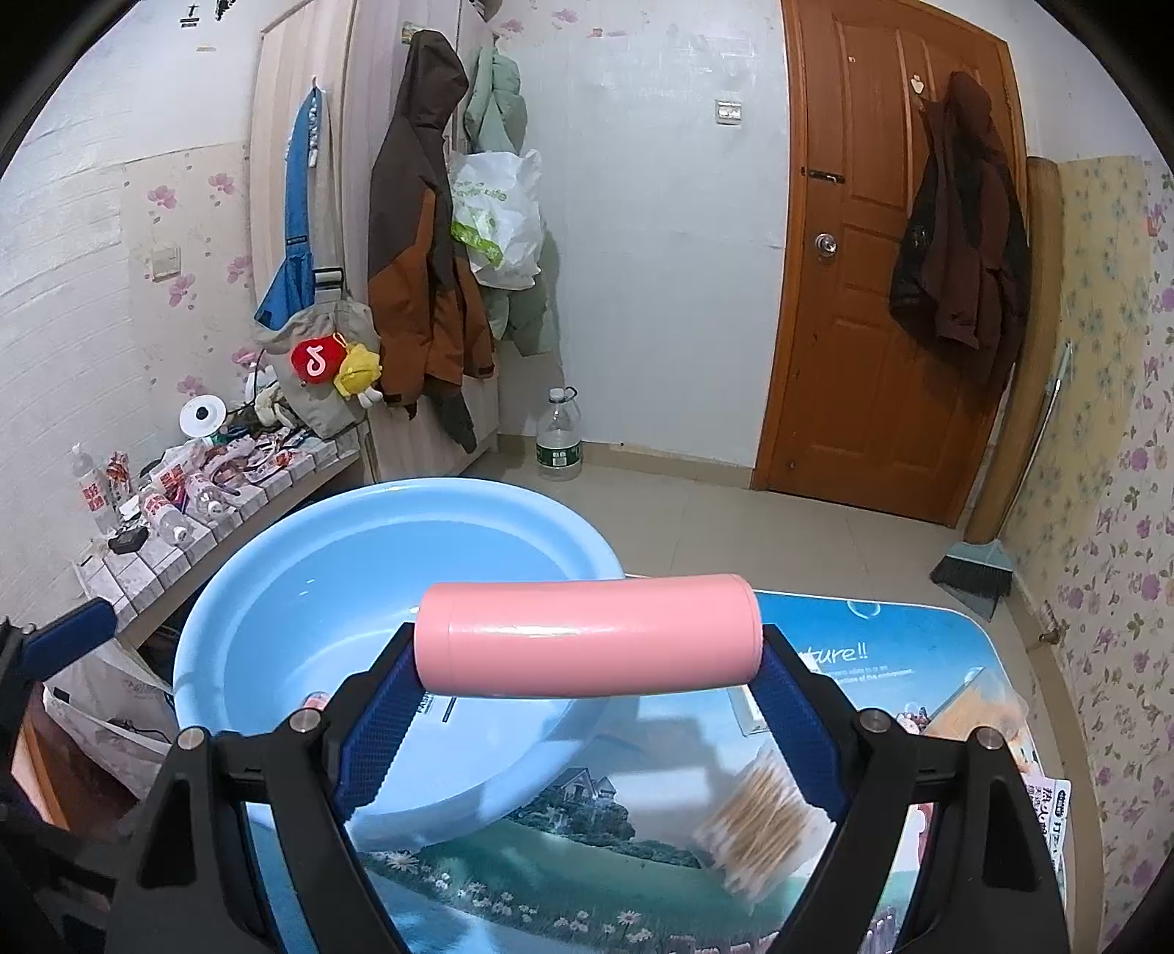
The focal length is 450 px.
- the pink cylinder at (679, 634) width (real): 2.9 cm
